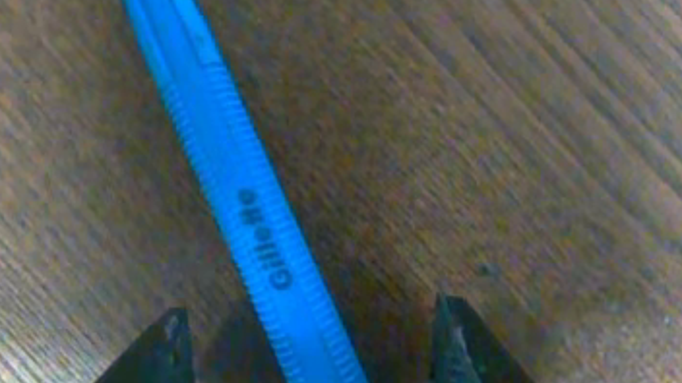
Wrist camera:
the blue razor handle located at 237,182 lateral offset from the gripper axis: 7 mm left
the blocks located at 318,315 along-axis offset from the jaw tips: no blocks in this image
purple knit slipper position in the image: not in the image
